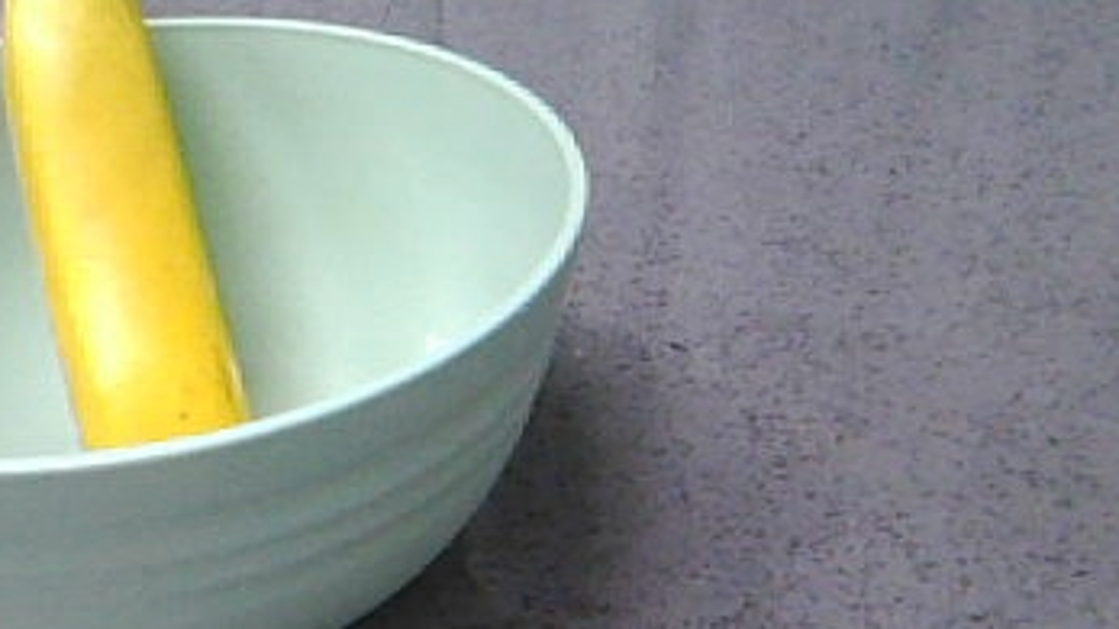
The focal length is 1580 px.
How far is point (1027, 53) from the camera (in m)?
0.608
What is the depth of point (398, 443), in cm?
27.2
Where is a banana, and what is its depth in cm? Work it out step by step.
Position in the image: (140, 324)
Edge pixels: (28, 202), (181, 163)
Apparent span = √((181 - 28)² + (202 - 163)²) = 158 px
True span ≈ 3.7 cm
Depth = focal length × true span / apparent span = 1580 × 3.7 / 158 = 37.0 cm
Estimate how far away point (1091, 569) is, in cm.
36.0
